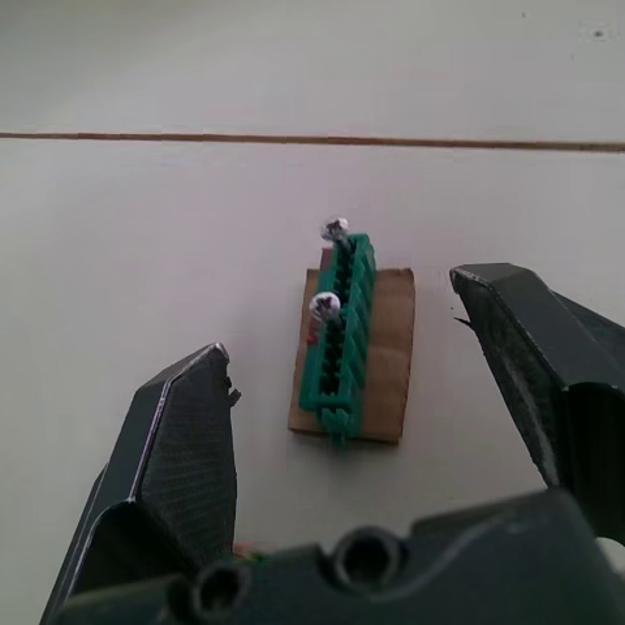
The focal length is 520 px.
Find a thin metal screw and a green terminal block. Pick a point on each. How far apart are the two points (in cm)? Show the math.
Thin metal screw: at (326, 305), depth ≈ 11.3 cm
Green terminal block: at (336, 339), depth ≈ 11.5 cm
Difference in the image plane ≈ 0.8 cm
Depth difference = 11.5 − 11.3 = 0.2 cm
Total distance = √(difference in the image plane² + depth difference²) = √(0.8² + 0.2²) = 0.8 cm
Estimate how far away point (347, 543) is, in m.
0.061
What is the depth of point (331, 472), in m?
0.121
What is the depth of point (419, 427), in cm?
12.0
